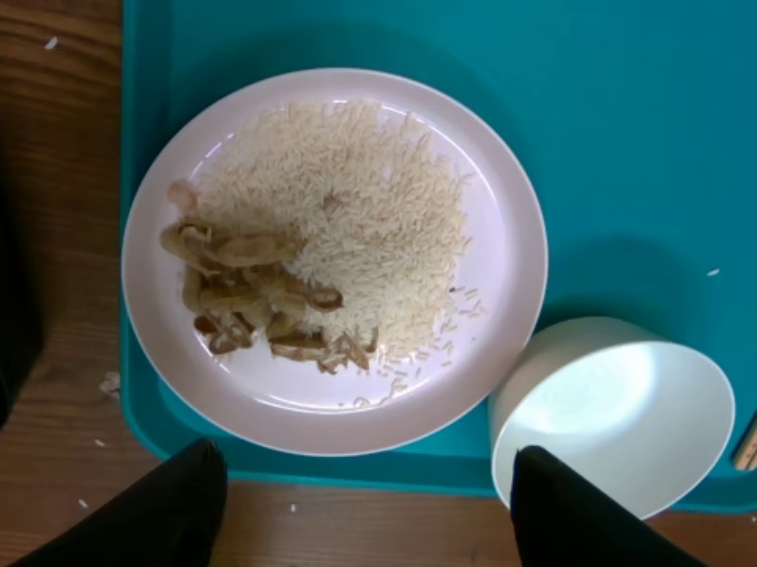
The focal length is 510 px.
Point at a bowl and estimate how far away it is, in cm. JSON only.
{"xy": [615, 396], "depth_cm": 28.8}
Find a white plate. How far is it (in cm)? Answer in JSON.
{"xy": [308, 411], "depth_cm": 26.7}
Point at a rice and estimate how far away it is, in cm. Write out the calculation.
Position in the image: (328, 175)
Edges: (259, 115), (447, 306)
Size in pixels = sqrt((447 - 259)^2 + (306 - 115)^2) = 268 px
Physical size ≈ 12.0 cm
Depth = focal length * physical size / size in pixels = 510 * 12.0 / 268 = 22.8 cm
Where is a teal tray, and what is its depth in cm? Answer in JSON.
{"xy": [678, 111], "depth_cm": 22.8}
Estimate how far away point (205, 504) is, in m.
0.086
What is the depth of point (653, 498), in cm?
27.0
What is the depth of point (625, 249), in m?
0.254
